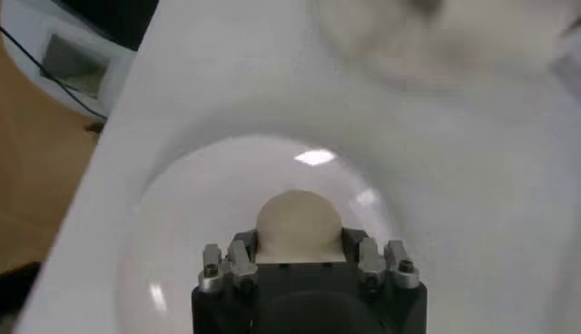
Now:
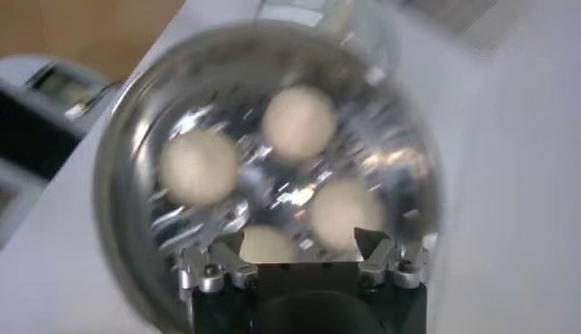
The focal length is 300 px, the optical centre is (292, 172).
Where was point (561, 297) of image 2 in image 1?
out of view
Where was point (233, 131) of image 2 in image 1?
out of view
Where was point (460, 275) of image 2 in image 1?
out of view
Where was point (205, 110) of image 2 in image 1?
out of view
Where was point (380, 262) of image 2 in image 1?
on the gripper
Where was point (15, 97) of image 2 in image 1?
out of view
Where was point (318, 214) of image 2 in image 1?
out of view
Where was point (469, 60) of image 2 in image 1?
out of view
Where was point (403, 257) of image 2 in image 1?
on the gripper
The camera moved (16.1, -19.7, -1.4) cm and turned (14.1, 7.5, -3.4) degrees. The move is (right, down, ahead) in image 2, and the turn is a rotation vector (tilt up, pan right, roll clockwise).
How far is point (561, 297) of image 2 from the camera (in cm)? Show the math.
Same point in image 1: out of view, so can't triangulate
Depth by eye ≈ 55.2 cm
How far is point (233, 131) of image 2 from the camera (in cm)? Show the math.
Same point in image 1: out of view, so can't triangulate
Depth by eye ≈ 33.1 cm
